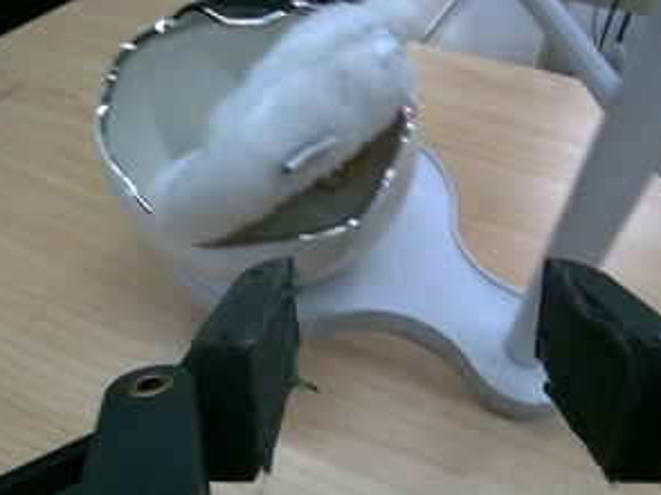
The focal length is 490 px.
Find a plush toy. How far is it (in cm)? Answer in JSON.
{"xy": [322, 93], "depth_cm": 15.4}
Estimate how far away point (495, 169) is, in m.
0.324
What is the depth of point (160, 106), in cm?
22.8
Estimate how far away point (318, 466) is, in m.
0.199
